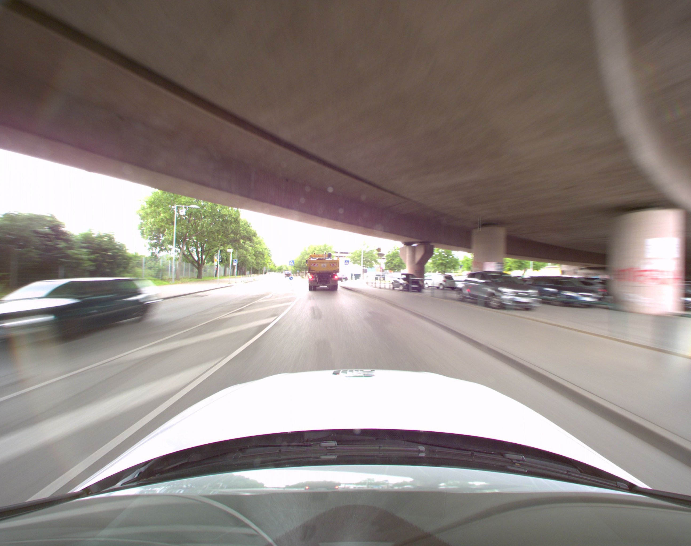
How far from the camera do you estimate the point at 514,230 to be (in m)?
19.8

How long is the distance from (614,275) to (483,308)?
7656 mm

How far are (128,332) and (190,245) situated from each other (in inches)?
1302

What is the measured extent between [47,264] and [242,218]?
81.3 ft

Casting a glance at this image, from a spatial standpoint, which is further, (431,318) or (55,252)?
(55,252)

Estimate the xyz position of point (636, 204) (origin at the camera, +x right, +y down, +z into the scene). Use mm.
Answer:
(12856, -2961, 11604)

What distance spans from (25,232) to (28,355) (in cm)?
1502

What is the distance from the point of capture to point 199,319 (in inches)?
338

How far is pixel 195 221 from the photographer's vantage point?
104 feet

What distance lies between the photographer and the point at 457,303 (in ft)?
37.8

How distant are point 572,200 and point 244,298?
1764 cm

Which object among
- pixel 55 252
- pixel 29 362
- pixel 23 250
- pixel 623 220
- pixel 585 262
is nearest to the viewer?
pixel 29 362

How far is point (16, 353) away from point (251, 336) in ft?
13.9

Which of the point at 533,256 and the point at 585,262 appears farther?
the point at 585,262

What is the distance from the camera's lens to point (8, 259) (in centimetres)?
1347

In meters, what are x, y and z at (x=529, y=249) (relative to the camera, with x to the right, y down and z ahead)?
(23.36, -2.88, 33.77)

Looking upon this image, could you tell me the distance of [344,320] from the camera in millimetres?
8062

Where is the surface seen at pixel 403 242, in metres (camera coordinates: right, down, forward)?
(5.93, -3.24, 29.04)

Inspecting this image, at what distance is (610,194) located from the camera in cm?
1082

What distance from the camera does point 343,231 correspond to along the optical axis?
2502 cm

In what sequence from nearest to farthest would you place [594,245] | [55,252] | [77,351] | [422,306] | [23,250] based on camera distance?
[77,351] < [422,306] < [23,250] < [55,252] < [594,245]

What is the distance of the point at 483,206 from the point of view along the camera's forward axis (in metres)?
14.2

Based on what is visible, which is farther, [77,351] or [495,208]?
[495,208]
